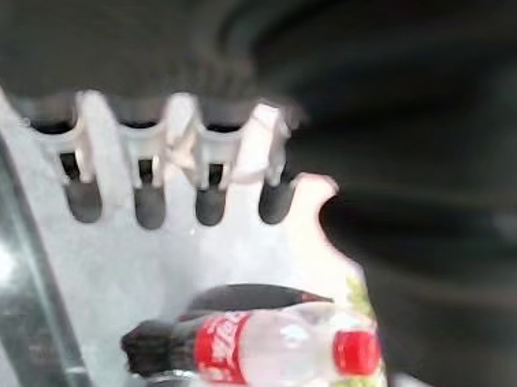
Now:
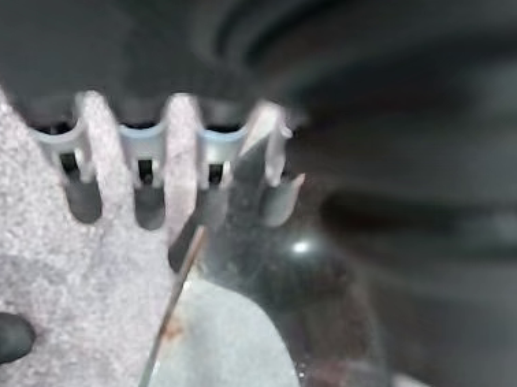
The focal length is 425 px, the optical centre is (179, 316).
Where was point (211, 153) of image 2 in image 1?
on the gripper
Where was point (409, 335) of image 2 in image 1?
on the gripper
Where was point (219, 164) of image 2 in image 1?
on the gripper
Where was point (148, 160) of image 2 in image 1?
on the gripper
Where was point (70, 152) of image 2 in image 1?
on the gripper
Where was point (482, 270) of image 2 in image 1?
on the gripper
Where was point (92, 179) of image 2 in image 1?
on the gripper
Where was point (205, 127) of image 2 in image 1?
on the gripper
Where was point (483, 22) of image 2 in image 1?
on the gripper
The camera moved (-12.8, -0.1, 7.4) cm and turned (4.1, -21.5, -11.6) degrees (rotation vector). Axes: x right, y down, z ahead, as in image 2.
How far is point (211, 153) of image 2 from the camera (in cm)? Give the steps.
Same point in image 1: it moves with the camera, so can't triangulate
Depth by eye ≈ 14.2 cm
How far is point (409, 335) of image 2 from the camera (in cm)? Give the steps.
Same point in image 1: it moves with the camera, so can't triangulate
Depth by eye ≈ 5.5 cm
